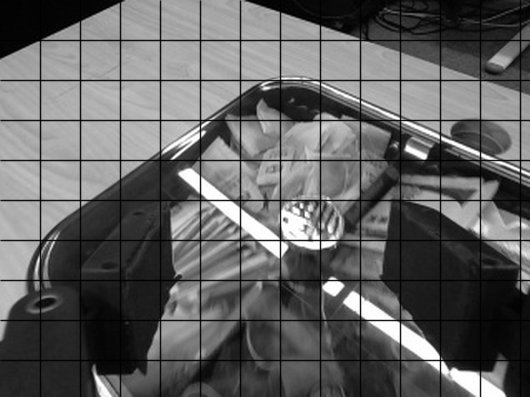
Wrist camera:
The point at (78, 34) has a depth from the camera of 51 cm.
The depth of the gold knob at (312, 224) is 19 cm.
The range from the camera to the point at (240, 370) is 17 cm.
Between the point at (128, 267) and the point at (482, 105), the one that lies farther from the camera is the point at (482, 105).
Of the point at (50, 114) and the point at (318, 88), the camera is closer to the point at (318, 88).
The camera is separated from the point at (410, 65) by 42 cm.
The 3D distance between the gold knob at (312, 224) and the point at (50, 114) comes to 35 cm.
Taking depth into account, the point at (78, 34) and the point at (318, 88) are 41 cm apart.
